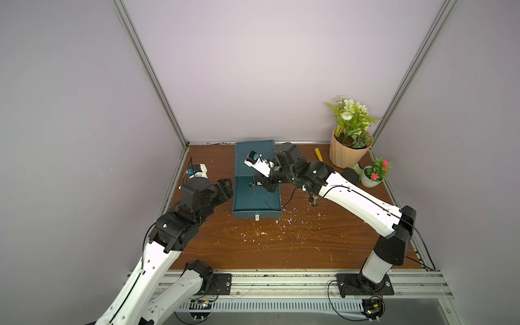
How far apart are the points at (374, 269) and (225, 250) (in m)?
0.56
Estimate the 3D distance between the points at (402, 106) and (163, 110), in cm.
123.7
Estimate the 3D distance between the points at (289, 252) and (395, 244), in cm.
48.5
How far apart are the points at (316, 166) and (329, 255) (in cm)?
49.4
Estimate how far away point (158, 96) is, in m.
0.98
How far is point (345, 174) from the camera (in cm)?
107.2
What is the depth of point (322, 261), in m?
0.81
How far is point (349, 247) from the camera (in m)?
0.83
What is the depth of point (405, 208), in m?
0.45
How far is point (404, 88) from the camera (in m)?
0.95
